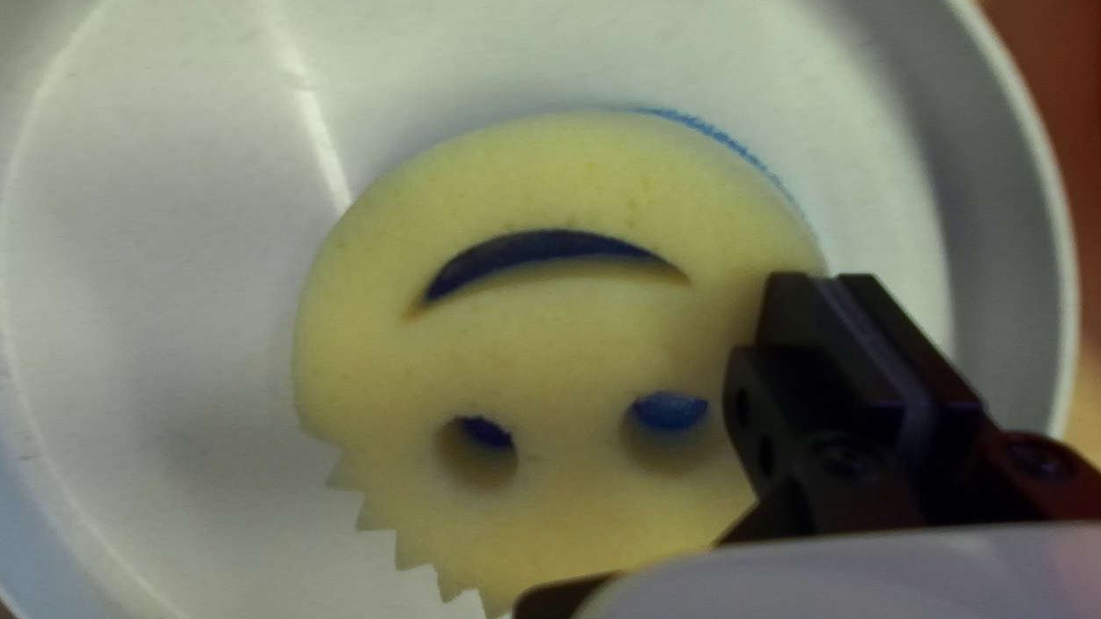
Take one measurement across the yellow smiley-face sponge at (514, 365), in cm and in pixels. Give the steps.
Real span: about 9.4 cm
Edges: (309, 433), (822, 263)
Span in the image = sqrt((822 - 309)^2 + (433 - 263)^2) = 540 px
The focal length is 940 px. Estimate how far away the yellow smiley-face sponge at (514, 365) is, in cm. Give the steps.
Depth = focal length * real span / span in the image = 940 * 9.4 / 540 = 16.4 cm
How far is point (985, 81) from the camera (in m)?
0.167
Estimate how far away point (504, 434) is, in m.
0.182
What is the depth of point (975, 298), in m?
0.198
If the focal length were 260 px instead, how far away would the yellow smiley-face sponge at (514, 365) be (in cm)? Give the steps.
Depth = focal length * real span / span in the image = 260 * 9.4 / 540 = 4.5 cm
